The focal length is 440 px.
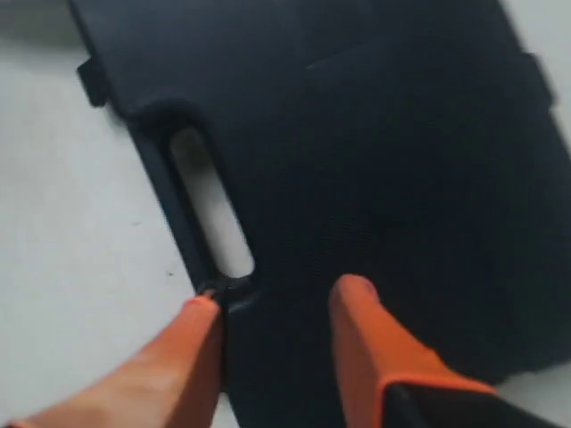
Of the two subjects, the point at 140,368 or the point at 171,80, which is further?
the point at 171,80

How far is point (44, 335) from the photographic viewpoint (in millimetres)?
284

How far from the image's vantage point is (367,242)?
0.715 ft

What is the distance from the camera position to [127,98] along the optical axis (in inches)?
8.65

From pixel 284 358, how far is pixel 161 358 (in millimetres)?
150

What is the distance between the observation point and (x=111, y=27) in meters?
0.22

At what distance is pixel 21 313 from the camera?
0.28m

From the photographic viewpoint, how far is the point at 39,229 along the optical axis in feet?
0.93

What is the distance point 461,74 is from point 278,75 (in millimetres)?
89

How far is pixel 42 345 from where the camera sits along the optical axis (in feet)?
0.93

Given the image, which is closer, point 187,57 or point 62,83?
point 187,57

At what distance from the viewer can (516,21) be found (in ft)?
0.84

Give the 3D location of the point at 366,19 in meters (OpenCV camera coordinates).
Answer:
(0.041, -0.087, 0.219)

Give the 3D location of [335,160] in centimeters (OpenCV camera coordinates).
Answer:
(2.5, -1.7, 21.8)

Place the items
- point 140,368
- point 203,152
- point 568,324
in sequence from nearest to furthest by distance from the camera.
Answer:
point 140,368, point 568,324, point 203,152

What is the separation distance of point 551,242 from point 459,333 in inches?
2.43

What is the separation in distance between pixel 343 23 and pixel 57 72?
0.604 feet
